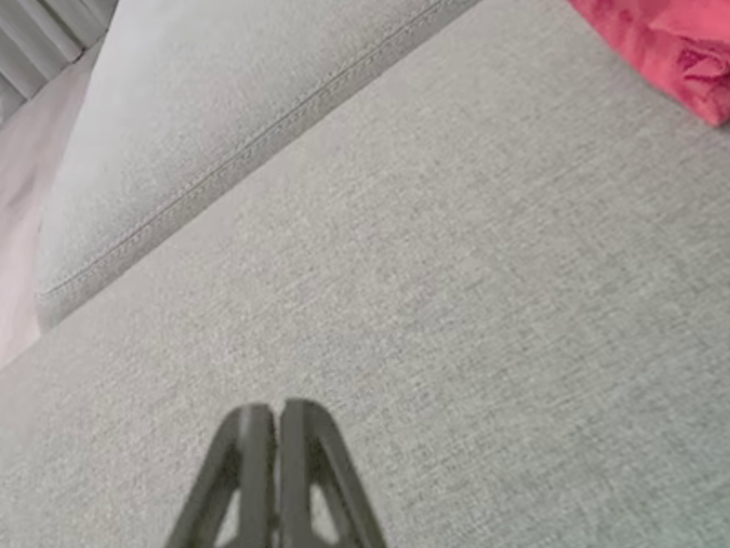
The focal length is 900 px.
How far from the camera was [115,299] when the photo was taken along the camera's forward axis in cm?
40.4

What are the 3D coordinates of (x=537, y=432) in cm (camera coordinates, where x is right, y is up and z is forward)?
(3.6, -3.4, 19.4)

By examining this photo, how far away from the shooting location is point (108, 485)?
27.3cm

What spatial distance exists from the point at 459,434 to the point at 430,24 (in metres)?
0.416

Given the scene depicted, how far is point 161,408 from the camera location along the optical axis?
288mm

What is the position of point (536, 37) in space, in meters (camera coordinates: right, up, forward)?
(0.060, 0.083, 0.336)

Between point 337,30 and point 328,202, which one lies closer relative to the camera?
point 328,202

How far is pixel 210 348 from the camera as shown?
297 millimetres

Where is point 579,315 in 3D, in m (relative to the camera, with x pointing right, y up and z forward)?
(0.049, -0.010, 0.212)

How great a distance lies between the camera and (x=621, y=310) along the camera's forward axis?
8.11 inches

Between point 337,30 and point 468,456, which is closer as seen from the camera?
point 468,456

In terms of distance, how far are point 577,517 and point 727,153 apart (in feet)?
0.329

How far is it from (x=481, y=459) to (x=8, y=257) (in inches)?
82.52

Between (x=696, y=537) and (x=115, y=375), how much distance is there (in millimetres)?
228

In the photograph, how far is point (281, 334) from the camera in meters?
0.278

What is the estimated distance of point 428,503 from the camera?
195 mm

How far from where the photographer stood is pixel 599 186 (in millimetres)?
242

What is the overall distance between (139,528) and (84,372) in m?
0.123

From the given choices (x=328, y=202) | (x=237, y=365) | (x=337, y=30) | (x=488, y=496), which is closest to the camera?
(x=488, y=496)

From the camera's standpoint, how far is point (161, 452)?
26.7 cm

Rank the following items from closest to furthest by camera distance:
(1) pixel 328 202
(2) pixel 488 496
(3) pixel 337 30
(2) pixel 488 496 → (1) pixel 328 202 → (3) pixel 337 30

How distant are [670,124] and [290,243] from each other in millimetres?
135
